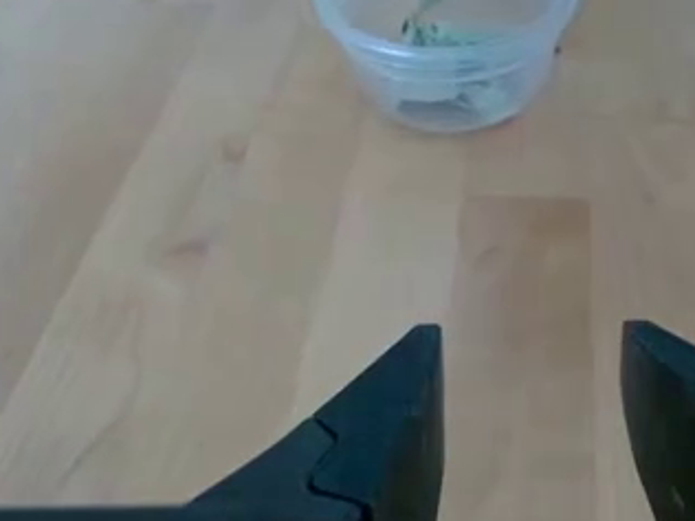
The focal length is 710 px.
point [555, 390] to point [282, 322] straight line (m)	0.095
point [443, 330] to point [304, 69] straight line (m)	0.158
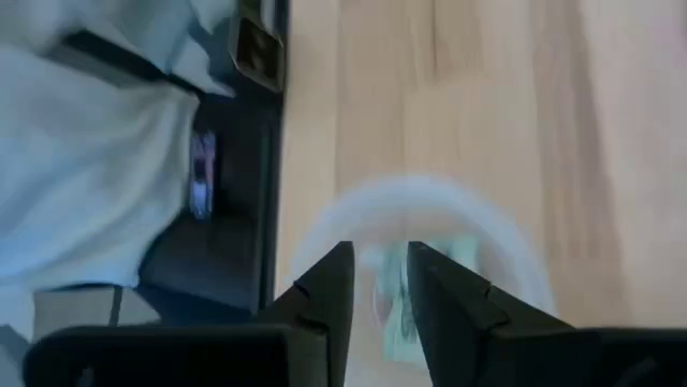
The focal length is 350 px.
point [474, 221] to point [237, 20] straight line (m)	0.209
point [263, 87] to point [547, 159] straight line (m)	0.186
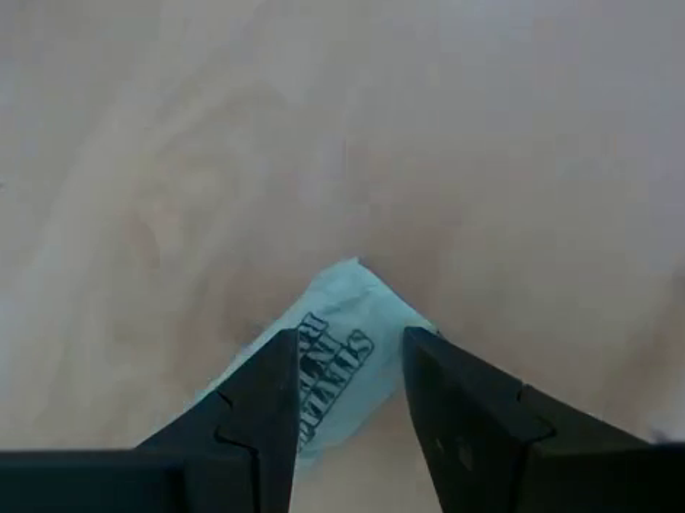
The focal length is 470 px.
point [570, 82] to point [602, 400] straight line (m)	0.076
point [345, 364] to point [407, 151] straight line (m)	0.055
